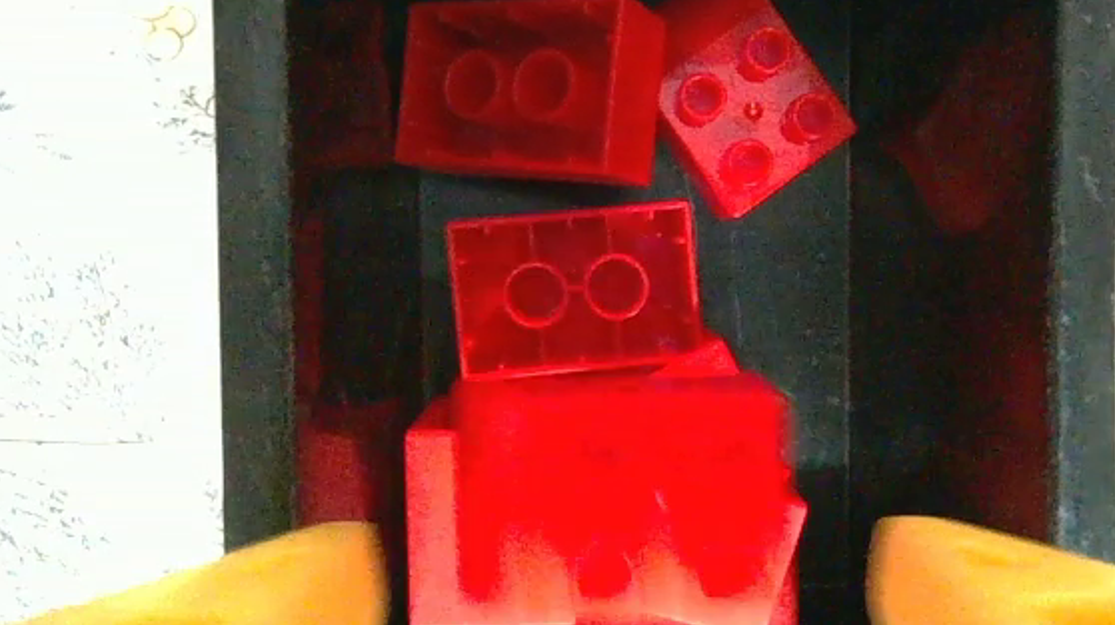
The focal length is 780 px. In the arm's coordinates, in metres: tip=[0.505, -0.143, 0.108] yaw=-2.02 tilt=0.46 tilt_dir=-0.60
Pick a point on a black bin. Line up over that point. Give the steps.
Black bin: at (254, 190)
Going straight down, the gripper lands at: (609, 467)
Gap right in the image ≈ -0.046 m
Gap up in the image ≈ 0.045 m
Image right, in the arm's axes = (cos(yaw), sin(yaw)) = (cos(-2.02), sin(-2.02)) = (-0.434, -0.901)
Image up, in the arm's axes = (-sin(yaw), cos(yaw)) = (0.901, -0.434)
Move = gap right × image right + gap up × image up = -0.046 × (-0.434, -0.901) + 0.045 × (0.901, -0.434) = (0.061, 0.022) m
New position = tip + move = (0.505, -0.143) + (0.061, 0.022) = (0.566, -0.121) m
Distance to move = √(0.061² + 0.022²) = 0.065 m
Lined up to begin with (within 0.02 m)? 0.065 ≥ 0.02, so no
